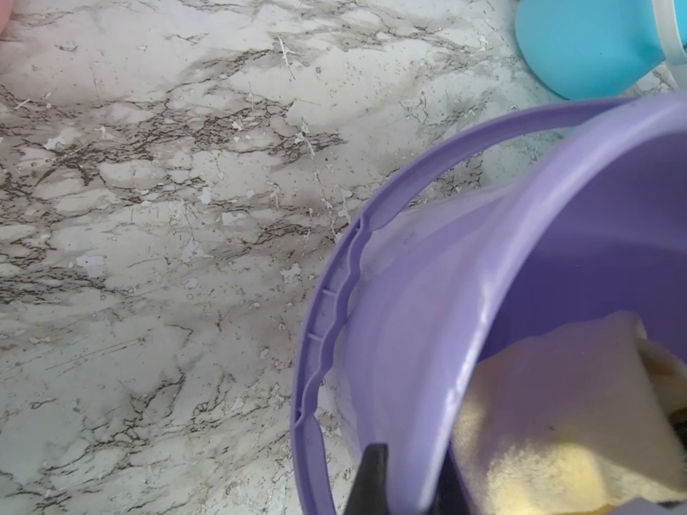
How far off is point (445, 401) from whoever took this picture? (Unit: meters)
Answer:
I'd say 0.071 m.
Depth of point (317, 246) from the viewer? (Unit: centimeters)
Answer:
Its depth is about 29.7 cm.
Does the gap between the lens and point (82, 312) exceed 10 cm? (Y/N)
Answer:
Y
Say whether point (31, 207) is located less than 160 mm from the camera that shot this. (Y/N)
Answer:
N
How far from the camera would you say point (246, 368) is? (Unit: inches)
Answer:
I'd say 10.3 in.
